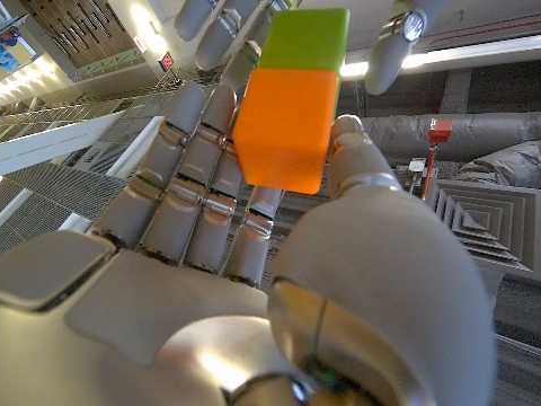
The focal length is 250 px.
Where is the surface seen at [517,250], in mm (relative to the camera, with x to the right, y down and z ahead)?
(1127, 208, 1305)

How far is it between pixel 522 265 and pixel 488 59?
2120mm

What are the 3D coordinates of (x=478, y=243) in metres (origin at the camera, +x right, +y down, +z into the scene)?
(1.008, 0.185, 1.366)

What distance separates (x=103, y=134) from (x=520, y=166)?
17.821 ft

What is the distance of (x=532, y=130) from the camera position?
82.39 inches

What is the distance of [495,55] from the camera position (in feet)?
8.278

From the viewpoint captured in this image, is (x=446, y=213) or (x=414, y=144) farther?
(x=414, y=144)

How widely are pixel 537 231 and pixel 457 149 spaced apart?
117.0cm

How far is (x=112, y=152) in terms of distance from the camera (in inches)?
145.21

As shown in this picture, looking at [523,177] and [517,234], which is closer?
[517,234]

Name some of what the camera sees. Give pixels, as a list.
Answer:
- orange block (286, 128)
- green block (304, 36)

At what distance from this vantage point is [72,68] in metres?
6.603

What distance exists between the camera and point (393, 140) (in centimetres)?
248.7

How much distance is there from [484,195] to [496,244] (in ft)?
0.836

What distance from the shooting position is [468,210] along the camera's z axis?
4.846 feet

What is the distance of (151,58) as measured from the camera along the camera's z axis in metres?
4.941

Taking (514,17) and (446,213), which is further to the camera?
(514,17)

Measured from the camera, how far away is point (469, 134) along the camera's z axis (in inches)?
88.14
